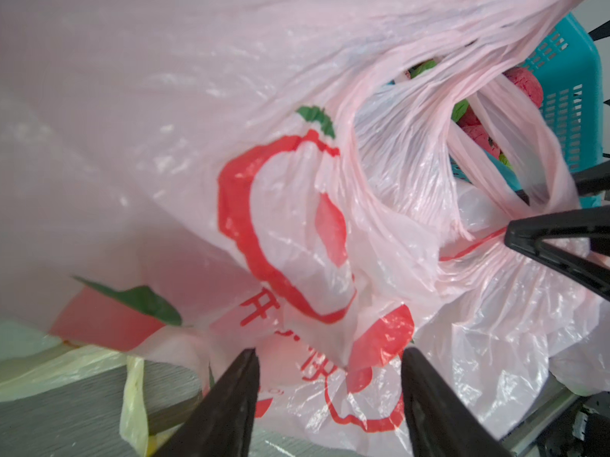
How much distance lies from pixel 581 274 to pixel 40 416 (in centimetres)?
32.7

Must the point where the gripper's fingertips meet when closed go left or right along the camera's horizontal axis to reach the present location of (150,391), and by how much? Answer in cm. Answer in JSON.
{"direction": "left", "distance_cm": 12.1}

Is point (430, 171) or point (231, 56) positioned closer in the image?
point (231, 56)

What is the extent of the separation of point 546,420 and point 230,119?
53.5cm

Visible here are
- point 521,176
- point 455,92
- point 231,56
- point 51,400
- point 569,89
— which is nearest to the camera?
point 231,56

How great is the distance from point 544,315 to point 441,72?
0.152m

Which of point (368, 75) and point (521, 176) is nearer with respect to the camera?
point (368, 75)

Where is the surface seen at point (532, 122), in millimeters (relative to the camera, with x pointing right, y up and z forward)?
(119, 52, 124)

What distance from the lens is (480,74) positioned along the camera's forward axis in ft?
0.376

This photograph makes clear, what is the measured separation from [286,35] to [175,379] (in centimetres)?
23.0

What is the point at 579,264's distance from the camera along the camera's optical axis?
0.375 ft

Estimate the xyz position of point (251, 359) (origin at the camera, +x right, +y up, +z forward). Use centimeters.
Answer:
(-1.8, -4.1, 8.8)

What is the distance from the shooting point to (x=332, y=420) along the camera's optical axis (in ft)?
0.495

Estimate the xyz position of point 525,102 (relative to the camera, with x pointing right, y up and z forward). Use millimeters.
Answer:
(116, 62, 125)

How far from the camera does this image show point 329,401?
148 millimetres

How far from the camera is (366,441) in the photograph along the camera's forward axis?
0.511 feet

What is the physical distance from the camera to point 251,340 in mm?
122

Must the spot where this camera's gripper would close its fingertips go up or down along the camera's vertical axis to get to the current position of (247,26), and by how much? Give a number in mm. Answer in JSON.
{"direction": "up", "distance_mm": 97}

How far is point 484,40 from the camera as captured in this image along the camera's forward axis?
106 millimetres

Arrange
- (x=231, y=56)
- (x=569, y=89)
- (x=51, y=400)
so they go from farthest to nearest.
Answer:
(x=569, y=89) > (x=51, y=400) > (x=231, y=56)

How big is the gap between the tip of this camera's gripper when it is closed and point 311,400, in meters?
0.064

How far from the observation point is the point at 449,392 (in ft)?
0.229

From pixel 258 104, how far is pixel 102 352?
0.691ft

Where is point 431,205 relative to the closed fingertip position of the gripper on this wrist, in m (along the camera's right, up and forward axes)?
(0.059, 0.059, 0.031)

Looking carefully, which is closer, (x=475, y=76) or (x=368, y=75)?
(x=368, y=75)

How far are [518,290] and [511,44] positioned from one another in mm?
129

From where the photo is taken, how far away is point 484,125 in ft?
0.454
